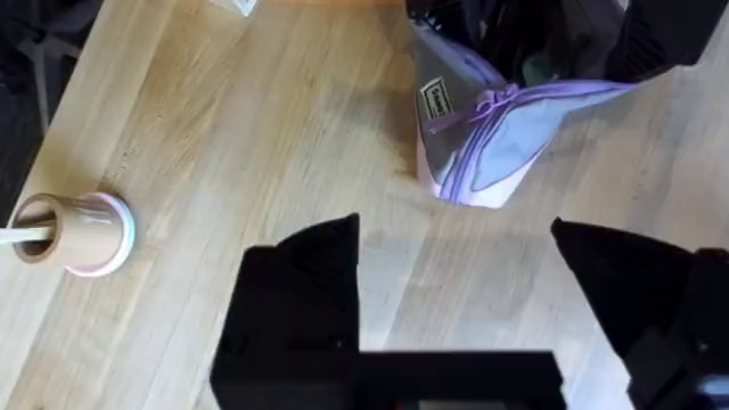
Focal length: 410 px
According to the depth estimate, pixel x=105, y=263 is thirty-eight centimetres from the camera.
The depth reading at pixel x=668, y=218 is thirty-one centimetres.
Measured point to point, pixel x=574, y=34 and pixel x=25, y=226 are forty-six centimetres apart.
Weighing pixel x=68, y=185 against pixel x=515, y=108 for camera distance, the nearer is pixel x=515, y=108.
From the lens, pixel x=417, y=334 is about thirty-four centimetres away.
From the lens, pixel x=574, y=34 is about thirty-one centimetres away.
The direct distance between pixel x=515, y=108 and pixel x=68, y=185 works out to forty-three centimetres.
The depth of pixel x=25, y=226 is thirty-four centimetres.
